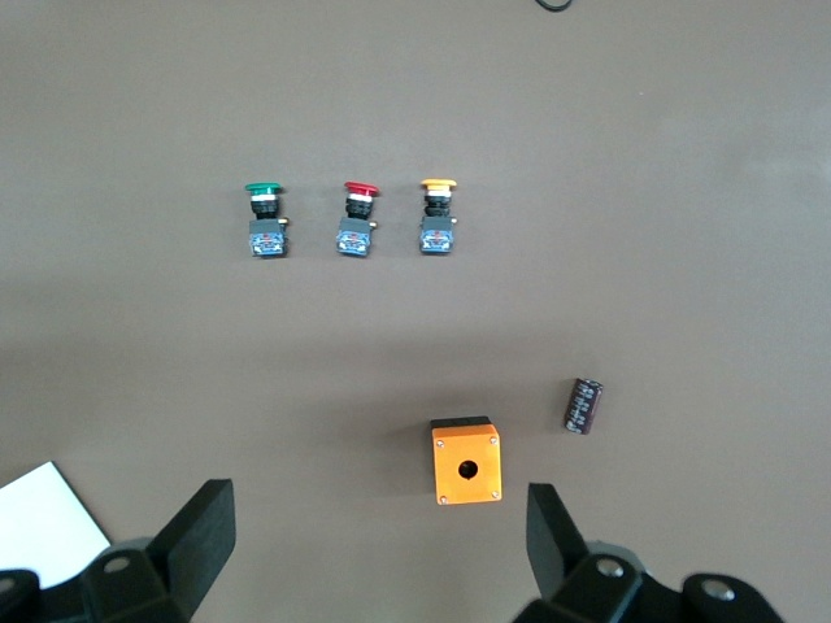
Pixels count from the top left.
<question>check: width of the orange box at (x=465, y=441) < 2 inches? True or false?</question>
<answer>false</answer>
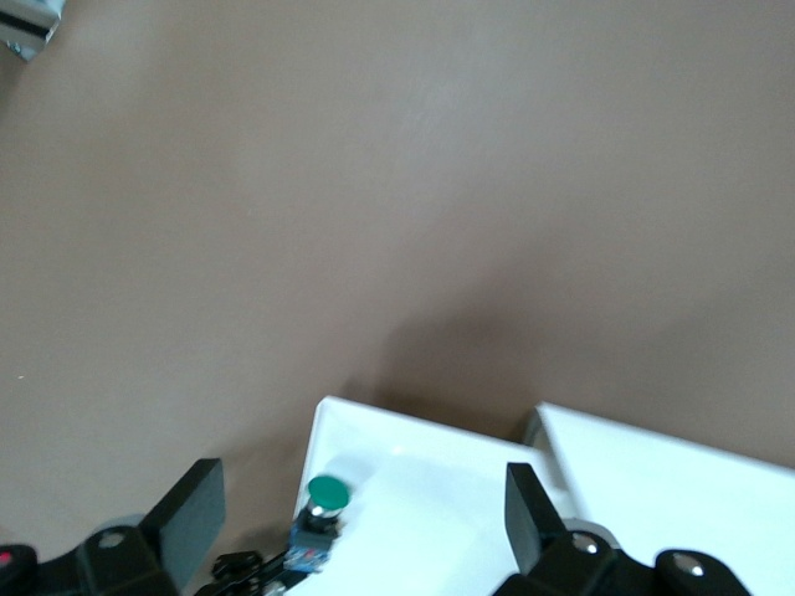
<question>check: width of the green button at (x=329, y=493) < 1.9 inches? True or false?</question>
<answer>true</answer>
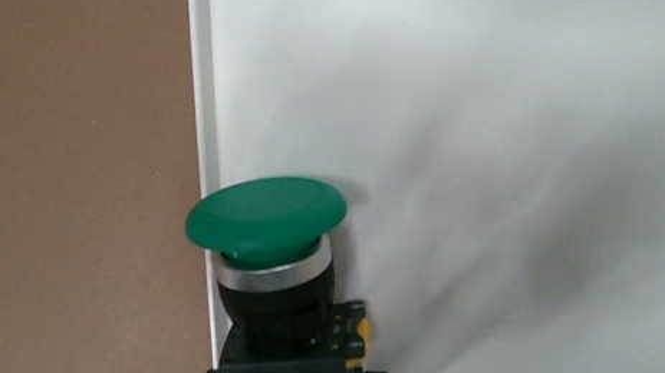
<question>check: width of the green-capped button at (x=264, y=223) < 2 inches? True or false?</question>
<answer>true</answer>
